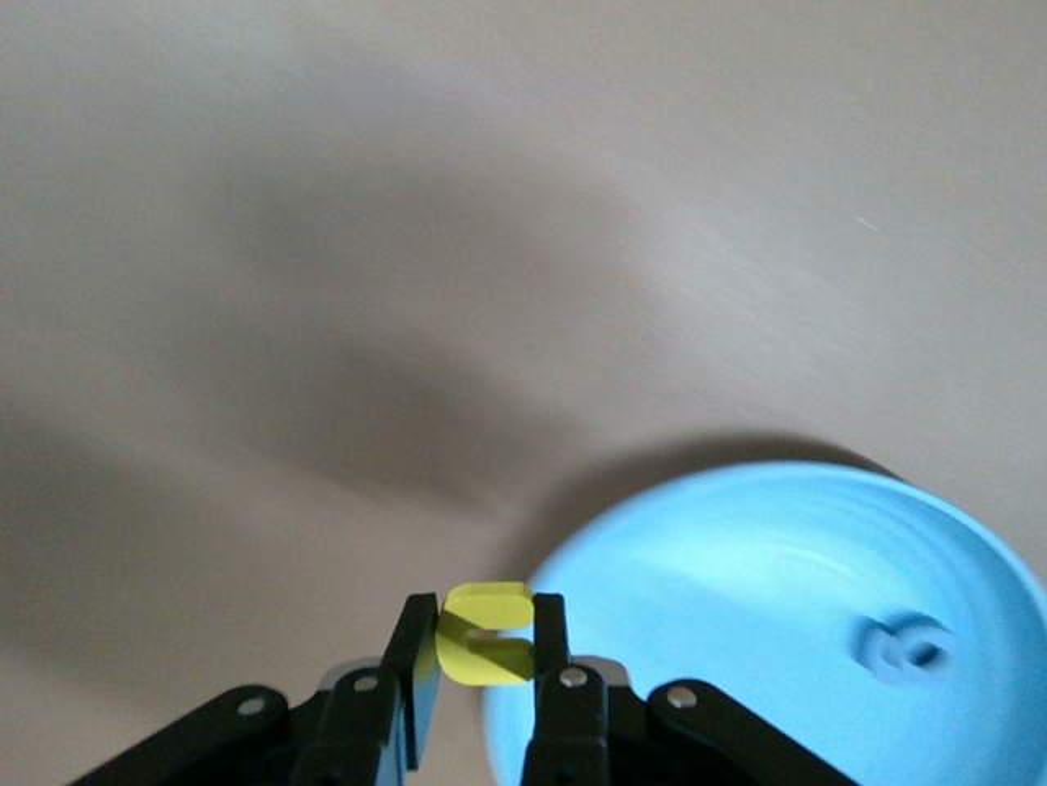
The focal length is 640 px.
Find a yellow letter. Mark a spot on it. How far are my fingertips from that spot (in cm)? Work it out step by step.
Where the fingertips would meet: pixel (485, 626), depth ≈ 16.4 cm
Yellow letter: pixel (475, 659), depth ≈ 14.3 cm
Forward = object depth - fingertip depth = 14.3 - 16.4 = -2.1 cm
Right of the fingertips ≈ -0.1 cm
Down from the fingertips ≈ 0.0 cm
Straight-line distance = √(forward² + right² + down²) = √((-2.1)² + (-0.1)² + 0.0²) = 2.1 cm
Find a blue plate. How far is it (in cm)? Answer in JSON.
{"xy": [830, 593], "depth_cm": 22.8}
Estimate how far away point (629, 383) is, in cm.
21.9
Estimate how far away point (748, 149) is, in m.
0.200
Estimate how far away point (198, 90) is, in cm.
20.6
